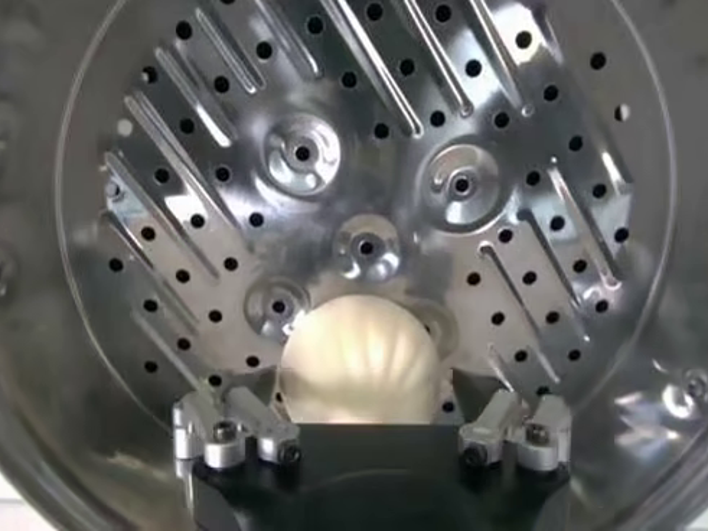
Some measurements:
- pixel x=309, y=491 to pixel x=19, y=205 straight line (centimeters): 15.9
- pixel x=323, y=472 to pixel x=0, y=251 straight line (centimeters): 14.9
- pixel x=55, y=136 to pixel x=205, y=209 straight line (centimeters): 6.6
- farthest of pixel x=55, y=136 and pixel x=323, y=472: pixel x=55, y=136
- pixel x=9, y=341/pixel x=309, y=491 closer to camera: pixel x=309, y=491
